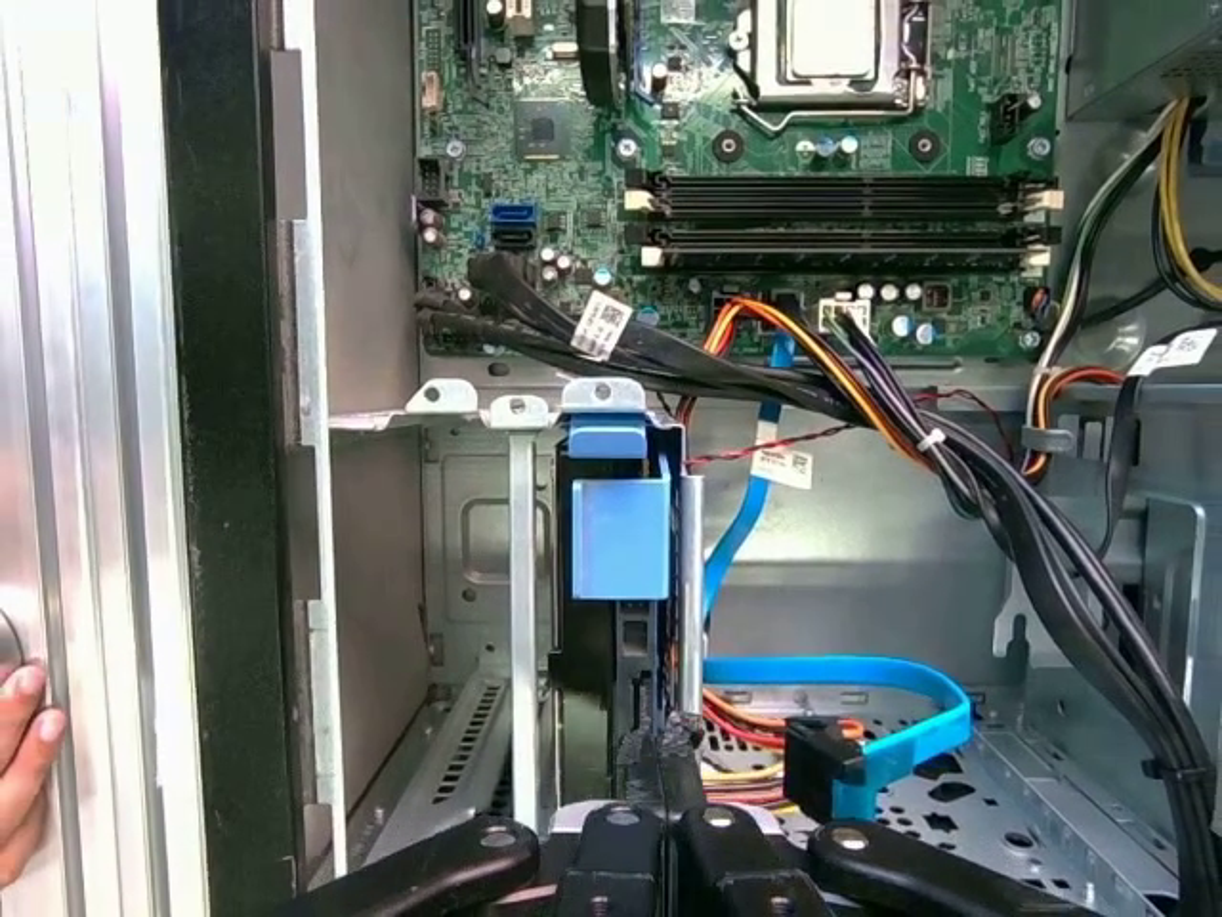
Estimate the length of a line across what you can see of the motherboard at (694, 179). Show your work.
True span ≈ 23.7 cm
Edge pixels: (417, 179), (1053, 179)
Span in pixels = 1053 - 417 = 636 px
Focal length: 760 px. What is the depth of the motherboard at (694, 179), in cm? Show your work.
Depth = focal length · true span / span in pixels = 760 · 23.7 / 636 = 28.3 cm
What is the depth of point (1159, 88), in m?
0.264
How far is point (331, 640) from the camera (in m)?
0.157
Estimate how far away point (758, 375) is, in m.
0.237
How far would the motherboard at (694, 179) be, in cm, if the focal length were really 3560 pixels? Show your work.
Depth = focal length · true span / span in pixels = 3560 · 23.7 / 636 = 132.7 cm
